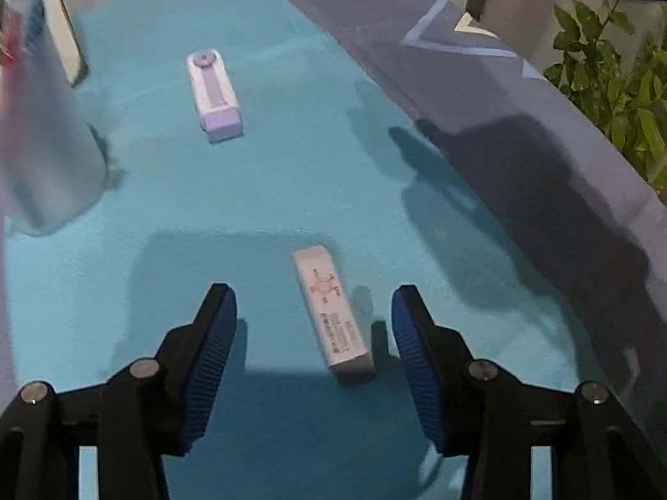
Q: Sorting the image centre and the frosted pen cup @ (46,150) by x ascending, which comes first, the object or the centre?
A: the object
Q: Sweeping the gripper from the image's left edge toward its right edge, which object does it meet first, the frosted pen cup @ (46,150) or the white eraser @ (333,313)?
A: the frosted pen cup
